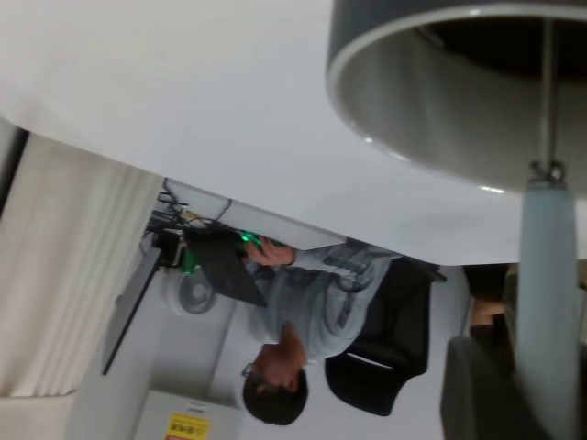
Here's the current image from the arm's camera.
<question>Is the seated person seen at (293, 348) out past 1000 millimeters from the camera? (Y/N)</question>
<answer>Y</answer>
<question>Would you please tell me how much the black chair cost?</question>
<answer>I'm sorry, but the chair's price can't be told from this photo.</answer>
<question>What is the true 3D distance from the spot at pixel (384, 362) to the spot at pixel (228, 224)? Answer in a sentence.</question>
<answer>The distance from the spot at pixel (384, 362) to the spot at pixel (228, 224) is 1074 millimeters.</answer>
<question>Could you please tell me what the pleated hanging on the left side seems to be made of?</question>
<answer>Fabric</answer>
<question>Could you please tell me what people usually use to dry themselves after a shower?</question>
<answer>A towel</answer>
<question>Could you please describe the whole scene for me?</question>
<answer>The photo appears upside down and shows an indoor room with a white surface across the upper part. A dark-haired person wearing glasses and a light grey top sits near a black chair, beside a dark screen and some cables. A pale curtain hangs on the left, and a rounded hollow object and a pale blue bar are close to the camera on the right.</answer>
<question>Find the real distance, not the image one, between the seated person seen at (293, 348) and the spot at pixel (118, 176). Answer in a sentence.</question>
<answer>Between the seated person seen at (293, 348) and the spot at pixel (118, 176), the distance is 1291 millimeters.</answer>
<question>Report the depth value at the spot at pixel (99, 223). Answer in a sentence.</question>
<answer>The distance between the lens and the spot at pixel (99, 223) is 739 millimeters.</answer>
